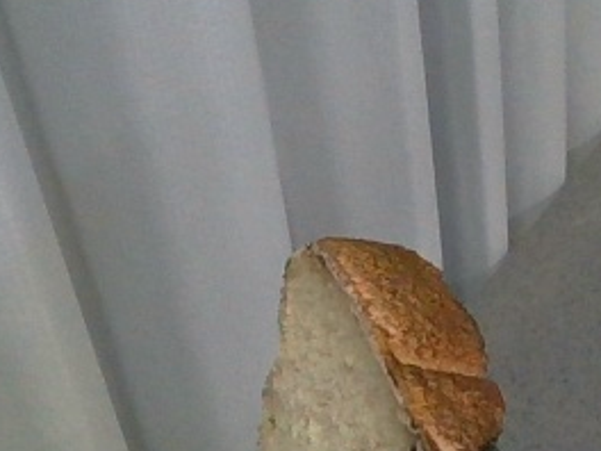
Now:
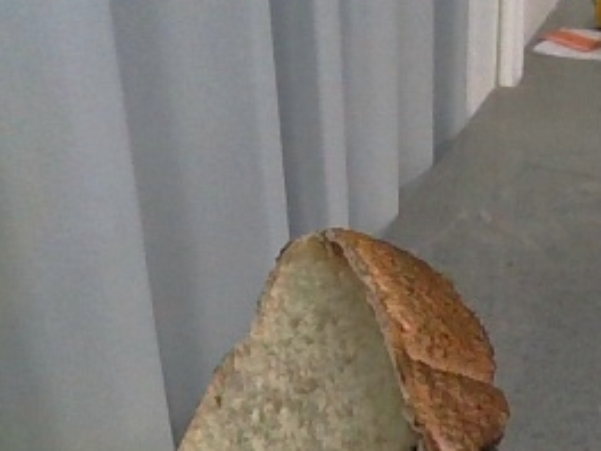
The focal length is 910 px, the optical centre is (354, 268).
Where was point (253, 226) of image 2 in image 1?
[407, 203]
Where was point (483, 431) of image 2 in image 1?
on the gripper
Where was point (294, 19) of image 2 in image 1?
out of view
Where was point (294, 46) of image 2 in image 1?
[453, 16]
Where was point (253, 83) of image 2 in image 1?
[406, 60]
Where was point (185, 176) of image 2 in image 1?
[338, 155]
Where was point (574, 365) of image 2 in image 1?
out of view
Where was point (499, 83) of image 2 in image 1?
out of view
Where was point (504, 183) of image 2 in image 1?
out of view
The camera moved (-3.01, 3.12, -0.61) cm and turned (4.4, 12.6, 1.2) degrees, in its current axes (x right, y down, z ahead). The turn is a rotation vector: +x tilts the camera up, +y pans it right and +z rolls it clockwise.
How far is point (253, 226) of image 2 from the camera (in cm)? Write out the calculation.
Match in image 1: (407, 203)
Lens distortion: small
Corrected for the turn = (407, 203) rotated by (-4.4, -12.6, -1.2) degrees = (205, 274)
Disparity in x = 205 - 253 = -48 px
Pixels from centre = 205 - 354 = -149 px
Depth = (focal length * move right - pixels from centre * move ahead) / disparity = (910 * (-3.01) - (-149) * (-0.61)) / (-48) = (-2739.1 - 90.89) / (-48) = -2829.99 / (-48) = 59.0 cm
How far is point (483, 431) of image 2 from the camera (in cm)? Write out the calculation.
Match in image 1: it moves with the camera, so can't triangulate
Depth by eye ≈ 9.5 cm
